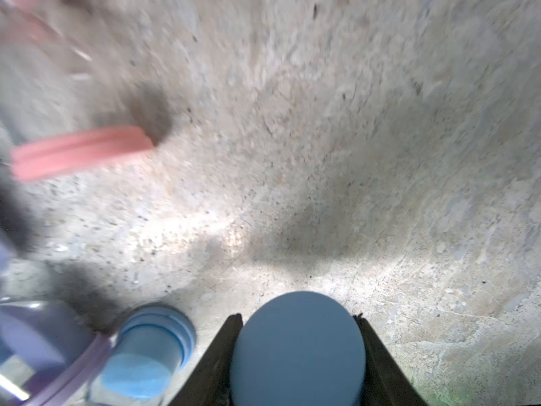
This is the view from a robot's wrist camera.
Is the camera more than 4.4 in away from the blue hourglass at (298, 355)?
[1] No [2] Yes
[1]

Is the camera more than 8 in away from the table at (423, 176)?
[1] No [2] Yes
[1]

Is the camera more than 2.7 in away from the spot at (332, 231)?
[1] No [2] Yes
[2]

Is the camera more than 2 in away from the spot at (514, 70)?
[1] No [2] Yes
[2]

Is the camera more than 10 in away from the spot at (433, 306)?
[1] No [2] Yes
[1]

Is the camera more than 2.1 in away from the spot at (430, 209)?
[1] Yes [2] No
[1]

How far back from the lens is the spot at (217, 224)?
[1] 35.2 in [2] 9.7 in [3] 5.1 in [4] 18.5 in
[3]

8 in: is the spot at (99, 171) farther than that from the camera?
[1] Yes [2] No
[2]

